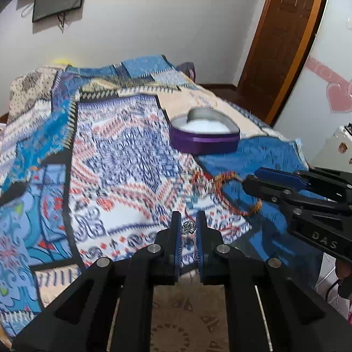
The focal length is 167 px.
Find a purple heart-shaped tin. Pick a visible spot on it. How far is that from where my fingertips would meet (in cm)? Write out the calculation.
Where the fingertips would meet: pixel (189, 218), depth ≈ 13.1 cm
Purple heart-shaped tin: pixel (205, 133), depth ≈ 20.5 cm
Forward = object depth - fingertip depth = 20.5 - 13.1 = 7.4 cm
Right of the fingertips ≈ 2.1 cm
Down from the fingertips ≈ -8.6 cm
Straight-line distance = √(forward² + right² + down²) = √(7.4² + 2.1² + (-8.6)²) = 11.5 cm
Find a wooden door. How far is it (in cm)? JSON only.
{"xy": [275, 54], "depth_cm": 129.3}
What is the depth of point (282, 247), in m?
0.14
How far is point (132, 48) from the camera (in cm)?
102.9
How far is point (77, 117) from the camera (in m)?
0.23
